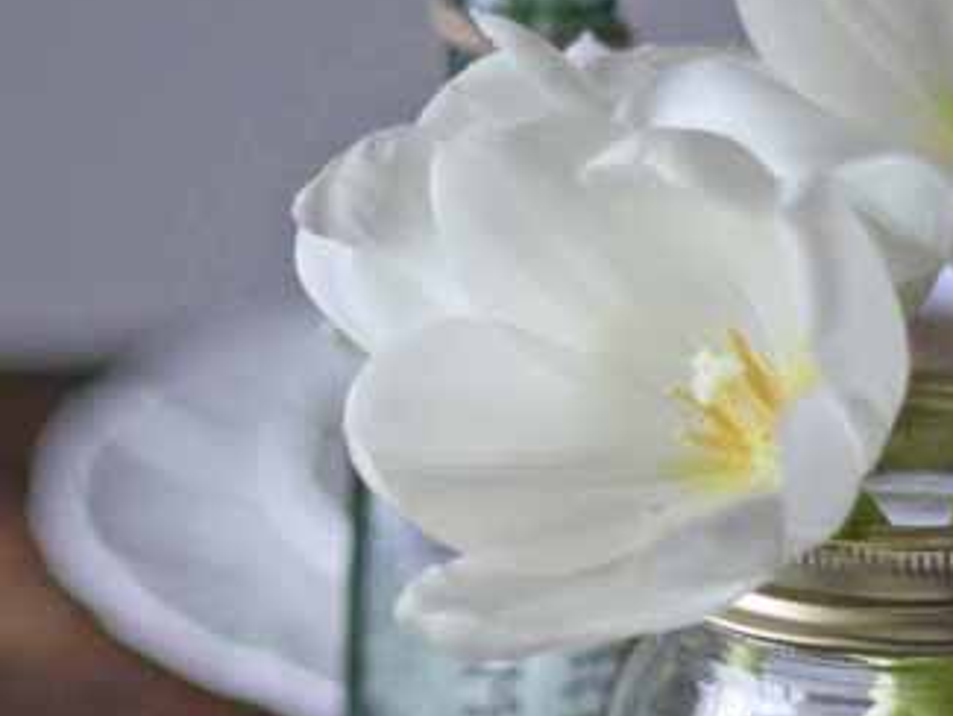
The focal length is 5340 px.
Please give distance of the white plate at (212,512) from the gold metal jar lid ring at (951,567). In centimeters, please. No need to be exact. Spell it out.
Answer:
fifty-four centimetres
